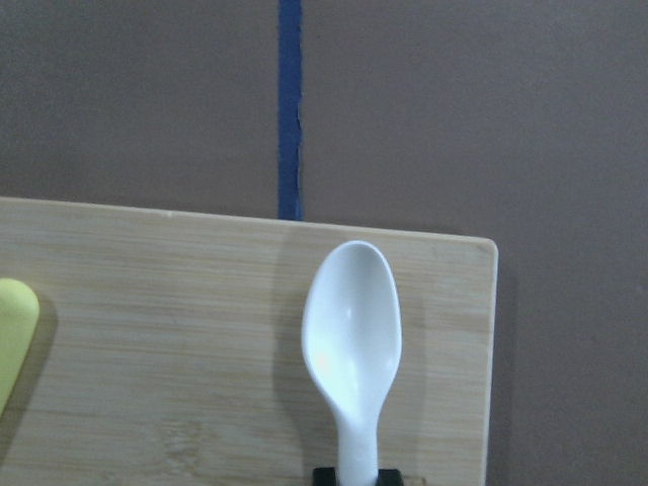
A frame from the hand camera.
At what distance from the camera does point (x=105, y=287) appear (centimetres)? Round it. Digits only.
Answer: 16
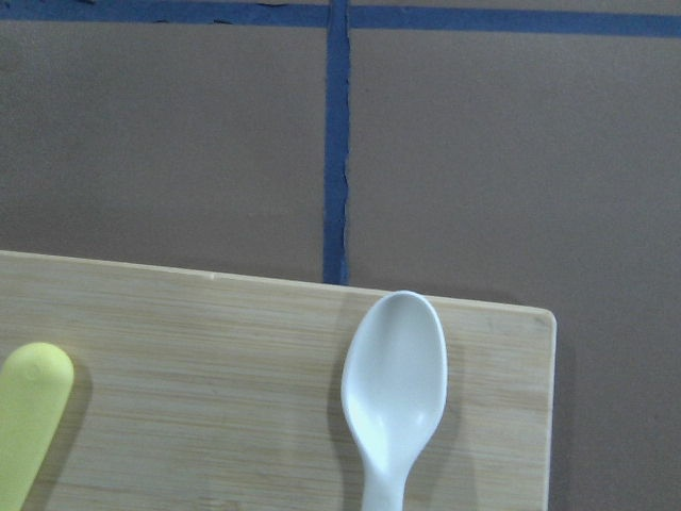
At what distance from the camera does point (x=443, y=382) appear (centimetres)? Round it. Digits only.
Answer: 16
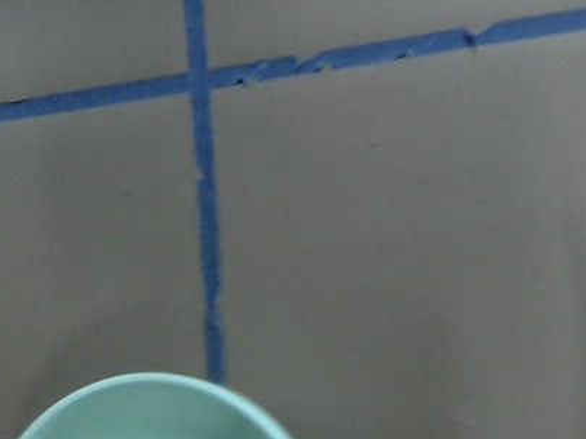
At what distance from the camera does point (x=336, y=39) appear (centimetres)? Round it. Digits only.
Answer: 31
